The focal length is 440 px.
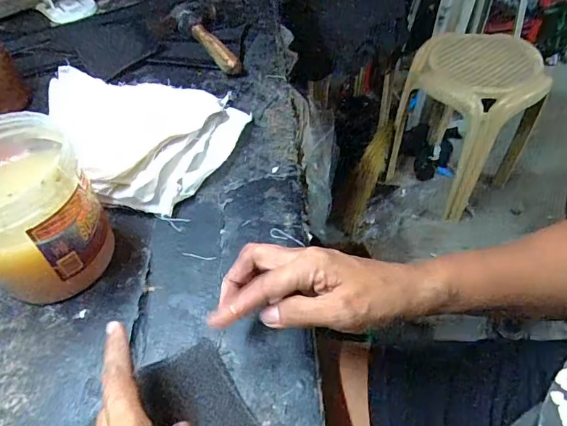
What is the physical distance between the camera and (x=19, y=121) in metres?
0.37

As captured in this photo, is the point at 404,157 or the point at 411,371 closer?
the point at 411,371

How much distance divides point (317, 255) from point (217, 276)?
133mm

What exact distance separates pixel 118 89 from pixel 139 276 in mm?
271

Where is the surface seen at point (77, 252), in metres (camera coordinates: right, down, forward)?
(-0.173, 0.034, 0.361)

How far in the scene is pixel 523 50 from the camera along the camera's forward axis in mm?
1231

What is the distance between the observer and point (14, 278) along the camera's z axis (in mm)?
352

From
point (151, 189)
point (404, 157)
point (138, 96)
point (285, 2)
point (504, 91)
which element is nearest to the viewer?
point (151, 189)

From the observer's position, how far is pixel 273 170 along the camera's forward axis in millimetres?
483

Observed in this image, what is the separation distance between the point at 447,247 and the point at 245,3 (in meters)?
0.97

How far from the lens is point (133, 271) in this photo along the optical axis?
1.334ft

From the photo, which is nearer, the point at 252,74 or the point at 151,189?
the point at 151,189

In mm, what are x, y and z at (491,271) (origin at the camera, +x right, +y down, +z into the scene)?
(148, 42, 325)

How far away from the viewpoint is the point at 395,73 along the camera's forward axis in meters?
1.63

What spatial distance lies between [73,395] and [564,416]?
0.32 metres

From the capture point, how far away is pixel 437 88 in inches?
43.42

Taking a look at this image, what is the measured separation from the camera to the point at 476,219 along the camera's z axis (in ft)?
4.50

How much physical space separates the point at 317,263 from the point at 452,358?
0.17m

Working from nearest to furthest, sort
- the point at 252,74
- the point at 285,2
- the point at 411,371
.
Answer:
the point at 411,371, the point at 252,74, the point at 285,2

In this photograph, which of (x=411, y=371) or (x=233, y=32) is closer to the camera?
(x=411, y=371)

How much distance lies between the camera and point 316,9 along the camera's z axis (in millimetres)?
1389

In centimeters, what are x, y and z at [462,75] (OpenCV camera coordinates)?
(44.5, -34.2, 113.4)

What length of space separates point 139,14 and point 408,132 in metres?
1.04
